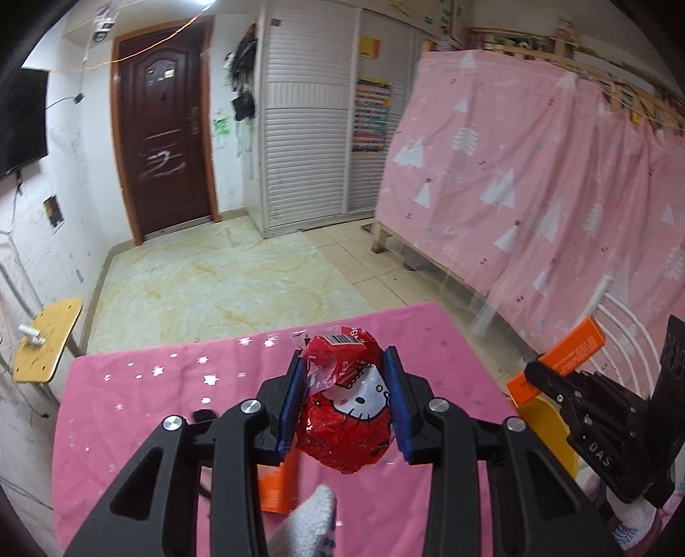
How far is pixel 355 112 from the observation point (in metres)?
1.76

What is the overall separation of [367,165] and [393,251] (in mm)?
884

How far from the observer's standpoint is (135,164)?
5.013 feet

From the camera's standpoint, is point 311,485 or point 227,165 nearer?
point 311,485

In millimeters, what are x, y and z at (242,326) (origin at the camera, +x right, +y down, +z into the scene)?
(-534, 181, 1309)

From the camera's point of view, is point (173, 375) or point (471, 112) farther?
point (471, 112)

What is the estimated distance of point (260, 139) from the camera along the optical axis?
151.9 centimetres

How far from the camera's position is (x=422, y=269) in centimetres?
170.5

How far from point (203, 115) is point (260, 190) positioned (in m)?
0.94

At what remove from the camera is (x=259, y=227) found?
6.783 feet

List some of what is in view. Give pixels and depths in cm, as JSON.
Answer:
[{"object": "red wrapper", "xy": [344, 405], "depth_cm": 9.5}, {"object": "pink tablecloth", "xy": [141, 411], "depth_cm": 20.8}]

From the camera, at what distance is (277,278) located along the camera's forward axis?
1637mm

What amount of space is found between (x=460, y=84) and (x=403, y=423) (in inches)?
65.15

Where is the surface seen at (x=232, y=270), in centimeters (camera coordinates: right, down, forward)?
(-76.2, -15.2, 168.1)

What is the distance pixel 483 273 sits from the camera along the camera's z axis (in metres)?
1.19

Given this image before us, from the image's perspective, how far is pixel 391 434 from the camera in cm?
9.3

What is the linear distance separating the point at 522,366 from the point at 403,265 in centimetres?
105.2

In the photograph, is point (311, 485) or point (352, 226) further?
point (352, 226)
